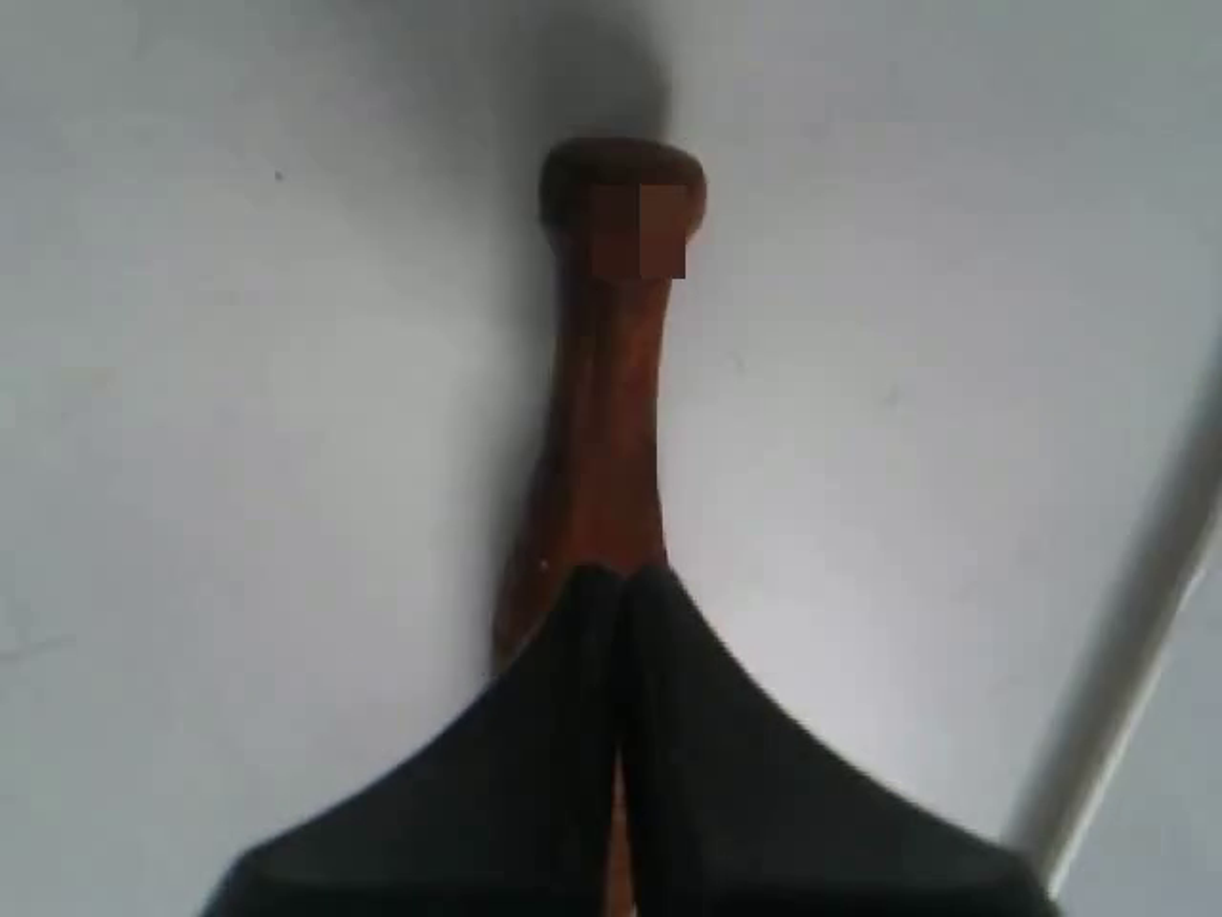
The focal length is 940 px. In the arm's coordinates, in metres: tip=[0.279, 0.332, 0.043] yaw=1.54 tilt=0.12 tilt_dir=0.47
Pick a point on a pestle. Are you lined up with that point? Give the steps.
Pestle: at (608, 363)
Spot straight below the gripper: (605, 543)
Offset right in the image ≈ 0.000 m
Offset up in the image ≈ 0.030 m
Image right, in the arm's axes = (cos(yaw), sin(yaw)) = (cos(1.54), sin(1.54)) = (0.031, 1.000)
Image up, in the arm's axes = (-sin(yaw), cos(yaw)) = (-1.000, 0.031)
Move = offset right × image right + offset up × image up = 0.000 × (0.031, 1.000) + 0.030 × (-1.000, 0.031) = (-0.030, 0.001) m
Goal = tip + move = (0.279, 0.332) + (-0.030, 0.001) = (0.249, 0.333) m
Distance to move = √((-0.030)² + 0.001²) = 0.030 m
Lined up (within 0.02 m)? 0.030 ≥ 0.02, so no
